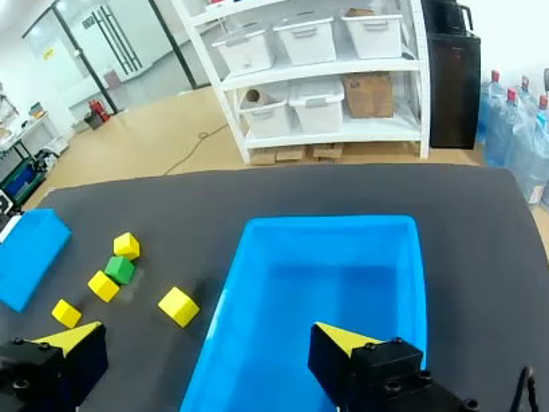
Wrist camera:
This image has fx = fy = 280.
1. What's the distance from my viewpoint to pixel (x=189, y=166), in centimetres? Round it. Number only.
203
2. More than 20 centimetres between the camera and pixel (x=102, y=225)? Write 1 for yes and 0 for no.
1
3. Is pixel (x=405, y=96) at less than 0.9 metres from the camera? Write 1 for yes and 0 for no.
0
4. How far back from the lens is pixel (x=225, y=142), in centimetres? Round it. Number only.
213
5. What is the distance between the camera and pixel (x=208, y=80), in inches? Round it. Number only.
132
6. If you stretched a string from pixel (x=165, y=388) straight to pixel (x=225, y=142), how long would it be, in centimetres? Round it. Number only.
203
